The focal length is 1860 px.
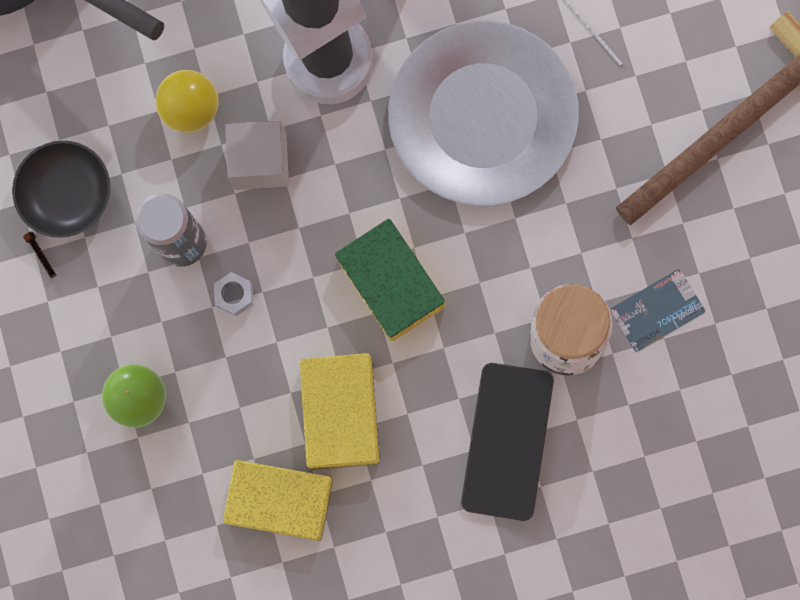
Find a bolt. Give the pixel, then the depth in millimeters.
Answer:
(39, 253), 1987 millimeters

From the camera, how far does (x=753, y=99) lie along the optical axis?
196.1cm

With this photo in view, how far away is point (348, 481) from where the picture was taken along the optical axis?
1944mm

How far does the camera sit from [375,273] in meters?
1.939

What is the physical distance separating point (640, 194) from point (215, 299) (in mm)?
460

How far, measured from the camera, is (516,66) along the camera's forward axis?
6.552ft

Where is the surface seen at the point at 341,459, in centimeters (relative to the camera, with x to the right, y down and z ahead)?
(-6.0, 16.4, 191.6)

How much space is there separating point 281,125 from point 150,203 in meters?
0.179

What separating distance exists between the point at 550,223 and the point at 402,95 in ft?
0.686

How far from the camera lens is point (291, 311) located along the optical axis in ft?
6.477

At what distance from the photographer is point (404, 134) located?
1984 millimetres

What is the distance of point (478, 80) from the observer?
6.559 ft

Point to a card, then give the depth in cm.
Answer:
[657, 310], 195.5 cm

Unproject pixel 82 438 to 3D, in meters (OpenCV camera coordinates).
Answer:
(-0.335, 0.146, 1.964)

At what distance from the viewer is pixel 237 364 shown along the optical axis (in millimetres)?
1968

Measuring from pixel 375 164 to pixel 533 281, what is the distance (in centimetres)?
21.1
